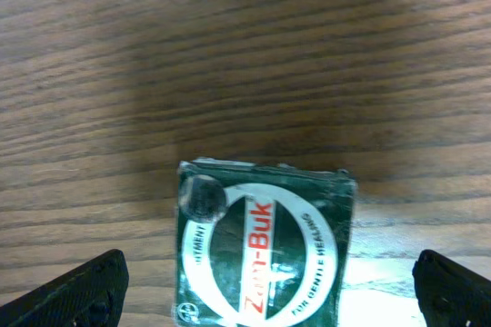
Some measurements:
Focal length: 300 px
Along the approach vector, what's the offset from the TCP to the green Zam-Buk tin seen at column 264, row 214? Use centimeters.

1.2 centimeters

Vertical misalignment, gripper frame, to the green Zam-Buk tin: how much and which way? Use centimeters.

1.3 centimeters up

